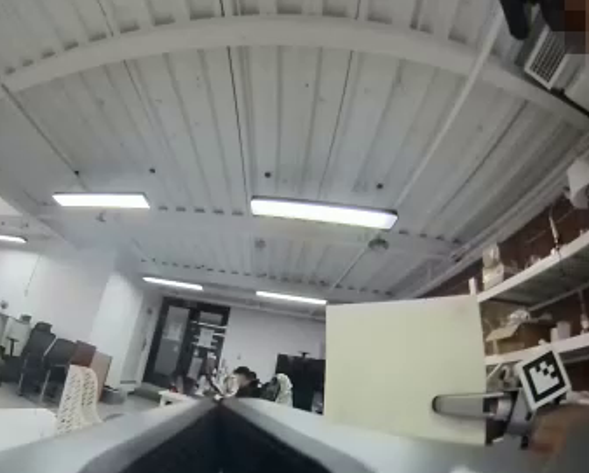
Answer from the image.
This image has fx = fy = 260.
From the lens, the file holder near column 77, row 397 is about 63cm away.
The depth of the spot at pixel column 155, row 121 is 187cm.
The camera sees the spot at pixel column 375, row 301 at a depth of 489cm.
